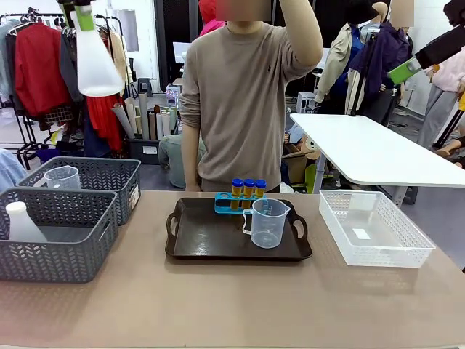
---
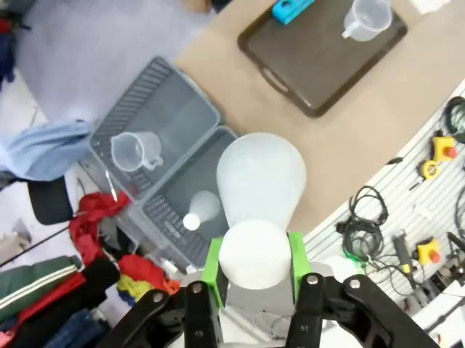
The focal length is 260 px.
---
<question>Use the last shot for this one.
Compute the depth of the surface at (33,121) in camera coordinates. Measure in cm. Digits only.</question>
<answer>186</answer>
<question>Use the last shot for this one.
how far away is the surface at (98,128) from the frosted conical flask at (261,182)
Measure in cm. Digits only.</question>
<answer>59</answer>
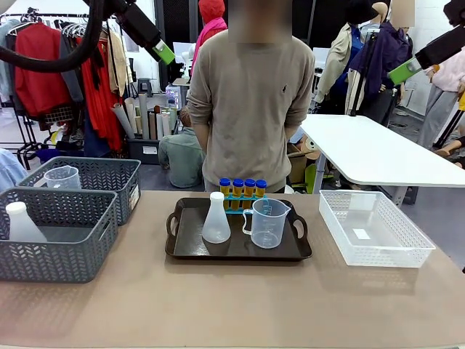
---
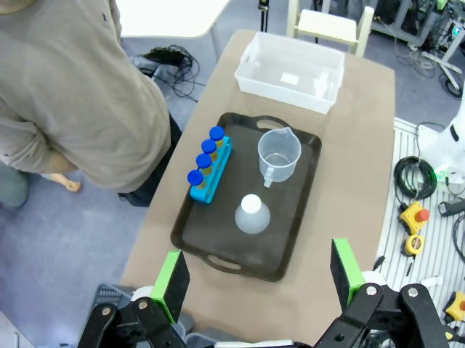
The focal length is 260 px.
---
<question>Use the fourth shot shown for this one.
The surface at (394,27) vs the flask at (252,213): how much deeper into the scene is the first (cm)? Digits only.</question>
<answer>128</answer>
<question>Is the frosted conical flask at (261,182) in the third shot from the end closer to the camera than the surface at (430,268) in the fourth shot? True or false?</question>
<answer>true</answer>
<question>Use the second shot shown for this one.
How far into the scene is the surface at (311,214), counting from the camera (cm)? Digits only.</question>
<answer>70</answer>
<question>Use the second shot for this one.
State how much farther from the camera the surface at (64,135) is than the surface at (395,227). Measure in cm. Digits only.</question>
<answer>57</answer>
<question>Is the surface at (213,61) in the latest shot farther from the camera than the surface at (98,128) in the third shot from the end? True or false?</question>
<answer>true</answer>
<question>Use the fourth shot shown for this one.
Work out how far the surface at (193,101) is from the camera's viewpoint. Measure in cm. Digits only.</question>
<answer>189</answer>
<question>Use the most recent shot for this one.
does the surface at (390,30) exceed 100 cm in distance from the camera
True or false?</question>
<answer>true</answer>
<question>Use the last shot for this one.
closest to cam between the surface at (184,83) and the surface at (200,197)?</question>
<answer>surface at (200,197)</answer>
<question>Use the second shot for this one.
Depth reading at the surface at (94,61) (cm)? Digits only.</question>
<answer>165</answer>
